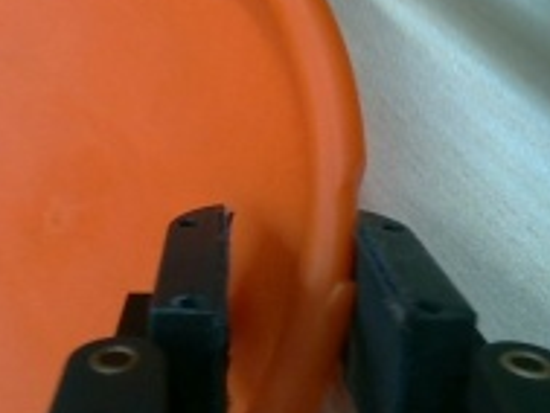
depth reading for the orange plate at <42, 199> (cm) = 14
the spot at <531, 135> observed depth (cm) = 12
